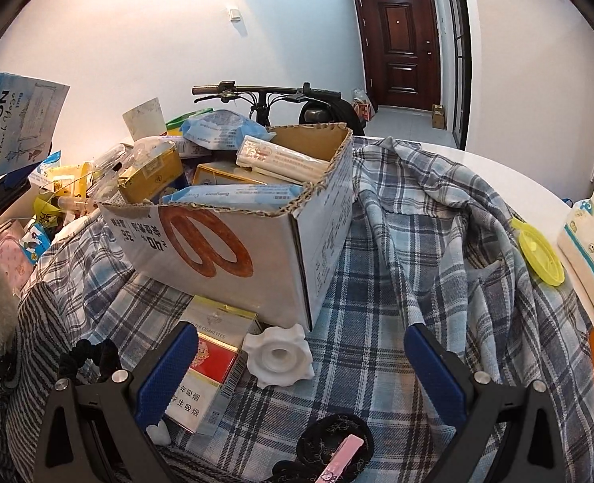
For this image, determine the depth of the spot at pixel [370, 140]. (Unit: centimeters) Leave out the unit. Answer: 39.7
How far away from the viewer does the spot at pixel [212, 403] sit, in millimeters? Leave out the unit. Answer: 111
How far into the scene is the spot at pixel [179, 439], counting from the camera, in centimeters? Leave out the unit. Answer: 10.5
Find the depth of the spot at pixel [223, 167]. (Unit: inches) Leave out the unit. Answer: 6.3
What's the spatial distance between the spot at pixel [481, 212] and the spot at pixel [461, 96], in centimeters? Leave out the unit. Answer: 269.0
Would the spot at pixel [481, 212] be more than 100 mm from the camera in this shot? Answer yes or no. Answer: yes
